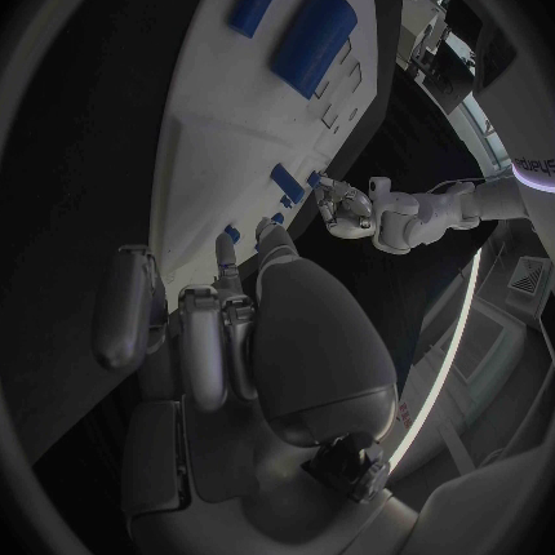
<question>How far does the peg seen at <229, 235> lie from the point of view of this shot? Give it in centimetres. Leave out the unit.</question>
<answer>15.0</answer>
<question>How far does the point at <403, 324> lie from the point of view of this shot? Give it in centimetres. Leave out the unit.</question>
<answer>78.8</answer>
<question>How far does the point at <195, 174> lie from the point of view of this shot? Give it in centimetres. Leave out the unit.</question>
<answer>9.1</answer>
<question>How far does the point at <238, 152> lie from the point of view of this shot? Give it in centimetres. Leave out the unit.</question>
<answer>10.9</answer>
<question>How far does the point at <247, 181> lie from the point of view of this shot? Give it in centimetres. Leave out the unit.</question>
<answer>14.3</answer>
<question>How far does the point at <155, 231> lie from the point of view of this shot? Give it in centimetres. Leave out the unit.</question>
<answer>10.3</answer>
